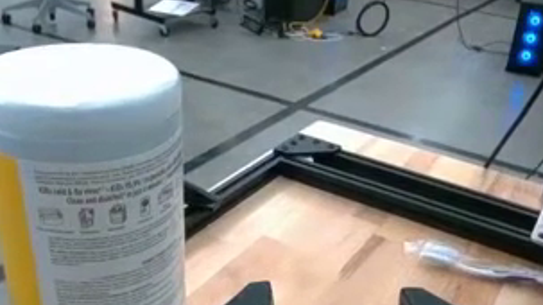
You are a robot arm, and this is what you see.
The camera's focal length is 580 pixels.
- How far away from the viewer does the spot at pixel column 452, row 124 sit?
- 304.9 cm
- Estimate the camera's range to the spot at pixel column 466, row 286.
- 50.5 cm
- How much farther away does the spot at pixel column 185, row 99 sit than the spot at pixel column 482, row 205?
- 255.1 cm
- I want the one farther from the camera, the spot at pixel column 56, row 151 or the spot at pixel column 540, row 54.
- The spot at pixel column 540, row 54
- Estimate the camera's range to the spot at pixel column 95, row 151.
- 27.6 cm
